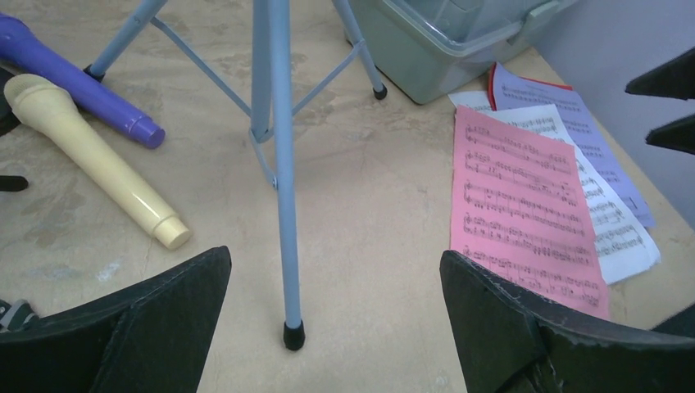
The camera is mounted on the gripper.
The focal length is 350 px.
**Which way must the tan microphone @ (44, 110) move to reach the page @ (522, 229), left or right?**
right

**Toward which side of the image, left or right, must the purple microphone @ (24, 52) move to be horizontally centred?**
right

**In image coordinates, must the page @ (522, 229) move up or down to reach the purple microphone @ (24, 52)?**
up

